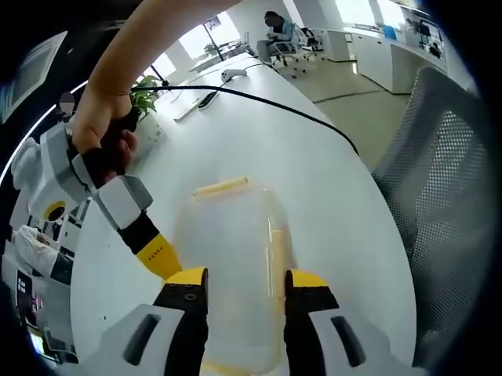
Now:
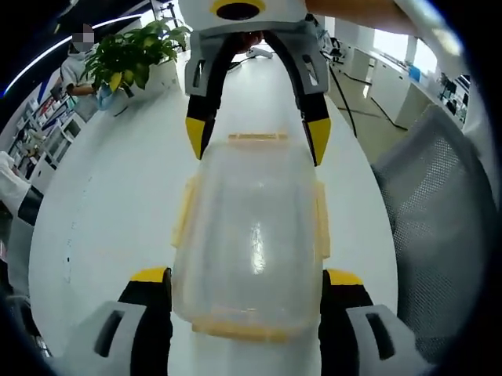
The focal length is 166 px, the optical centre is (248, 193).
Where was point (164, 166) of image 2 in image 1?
[163, 230]
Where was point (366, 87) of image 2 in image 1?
[354, 65]
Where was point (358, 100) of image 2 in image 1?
[351, 81]
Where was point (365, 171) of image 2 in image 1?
[364, 183]
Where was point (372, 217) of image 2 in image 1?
[378, 240]
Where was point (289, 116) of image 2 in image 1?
[269, 142]
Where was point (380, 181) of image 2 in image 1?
[384, 190]
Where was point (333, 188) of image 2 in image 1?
[326, 219]
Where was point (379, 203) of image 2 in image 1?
[386, 218]
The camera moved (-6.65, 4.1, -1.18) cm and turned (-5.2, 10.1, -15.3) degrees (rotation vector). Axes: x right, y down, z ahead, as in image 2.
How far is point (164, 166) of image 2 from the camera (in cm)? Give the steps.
In image 1: (163, 230)
Lens distortion: too large to triangulate
Depth ≈ 25.5 cm
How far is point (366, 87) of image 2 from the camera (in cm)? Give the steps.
In image 1: (354, 65)
Lens distortion: too large to triangulate
Depth ≈ 204.3 cm
